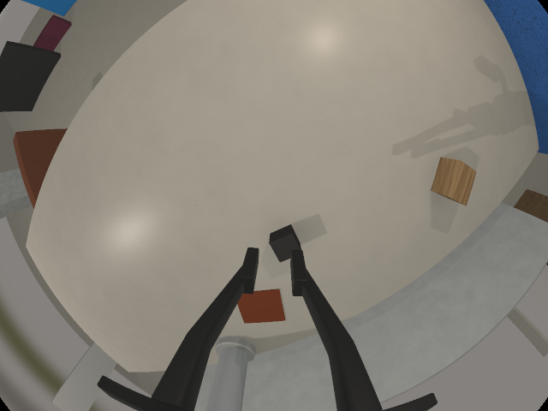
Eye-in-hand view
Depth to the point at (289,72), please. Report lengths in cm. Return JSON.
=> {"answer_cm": 24.2}
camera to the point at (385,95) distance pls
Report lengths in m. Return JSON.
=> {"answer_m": 0.243}
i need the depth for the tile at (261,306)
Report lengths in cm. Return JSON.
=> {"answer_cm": 34.4}
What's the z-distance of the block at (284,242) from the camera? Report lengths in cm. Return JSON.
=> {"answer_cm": 27.2}
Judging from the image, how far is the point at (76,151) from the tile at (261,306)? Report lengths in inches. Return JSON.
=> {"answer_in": 18.8}
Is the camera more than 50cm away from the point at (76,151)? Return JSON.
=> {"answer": false}
